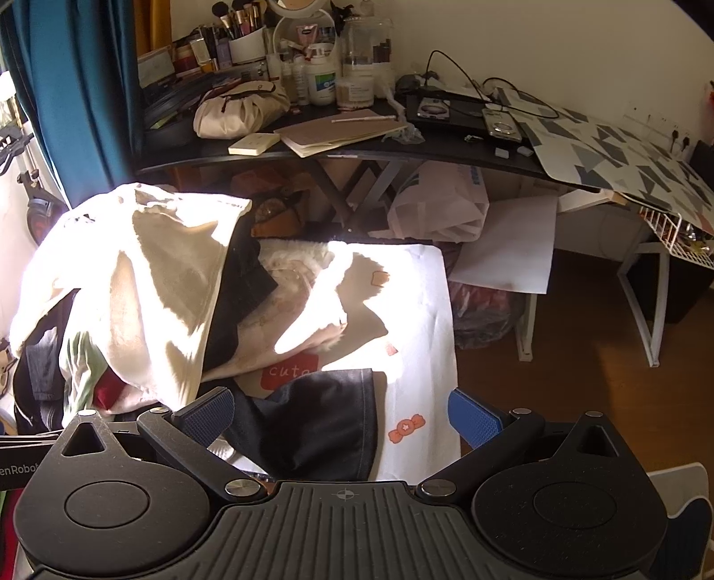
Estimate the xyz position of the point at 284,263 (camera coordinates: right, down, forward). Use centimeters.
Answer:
(-11.5, -8.9, 64.3)

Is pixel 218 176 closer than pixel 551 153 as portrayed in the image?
No

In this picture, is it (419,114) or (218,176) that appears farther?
(218,176)

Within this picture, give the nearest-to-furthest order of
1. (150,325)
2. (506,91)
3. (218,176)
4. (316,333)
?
1. (150,325)
2. (316,333)
3. (506,91)
4. (218,176)

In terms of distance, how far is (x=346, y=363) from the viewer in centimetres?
53.7

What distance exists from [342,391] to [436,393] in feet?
0.478

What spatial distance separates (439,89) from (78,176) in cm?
96.6

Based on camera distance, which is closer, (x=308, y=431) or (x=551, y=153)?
(x=308, y=431)

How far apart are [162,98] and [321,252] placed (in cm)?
56.8

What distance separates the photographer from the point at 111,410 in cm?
44.3

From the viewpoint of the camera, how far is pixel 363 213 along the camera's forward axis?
775 millimetres

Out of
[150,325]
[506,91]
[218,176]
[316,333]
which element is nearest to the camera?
[150,325]

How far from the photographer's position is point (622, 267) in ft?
4.098

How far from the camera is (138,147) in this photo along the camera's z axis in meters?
0.657

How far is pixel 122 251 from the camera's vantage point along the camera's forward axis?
43.5 centimetres

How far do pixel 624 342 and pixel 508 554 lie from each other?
60.01 inches

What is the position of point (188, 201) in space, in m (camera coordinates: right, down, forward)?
(-0.298, -0.207, 0.569)

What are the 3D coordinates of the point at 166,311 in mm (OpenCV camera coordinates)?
(-258, 3, 441)

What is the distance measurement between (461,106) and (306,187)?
596 mm

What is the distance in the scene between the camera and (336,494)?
0.056 metres

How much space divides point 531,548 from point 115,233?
23.32 inches

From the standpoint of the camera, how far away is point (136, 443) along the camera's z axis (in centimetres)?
7.4

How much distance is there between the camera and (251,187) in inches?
39.70
